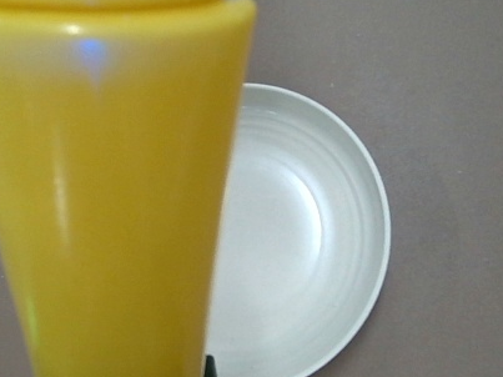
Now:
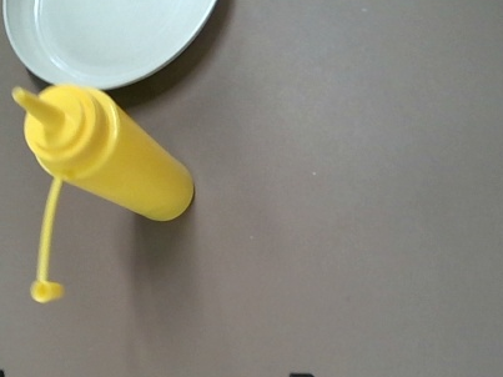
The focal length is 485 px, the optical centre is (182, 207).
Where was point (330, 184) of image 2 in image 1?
out of view
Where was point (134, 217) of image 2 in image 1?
out of view
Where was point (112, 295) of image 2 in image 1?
out of view
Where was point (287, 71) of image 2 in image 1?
out of view
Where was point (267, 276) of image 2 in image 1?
out of view
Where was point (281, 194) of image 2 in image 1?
out of view
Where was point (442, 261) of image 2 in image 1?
out of view
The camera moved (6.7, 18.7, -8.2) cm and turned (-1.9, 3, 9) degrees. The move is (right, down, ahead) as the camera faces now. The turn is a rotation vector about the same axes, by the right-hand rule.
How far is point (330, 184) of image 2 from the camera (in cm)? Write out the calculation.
Match in image 1: out of view, so can't triangulate
Depth ≈ 32.8 cm
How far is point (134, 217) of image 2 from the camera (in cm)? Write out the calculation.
Match in image 1: out of view, so can't triangulate
Depth ≈ 36.8 cm
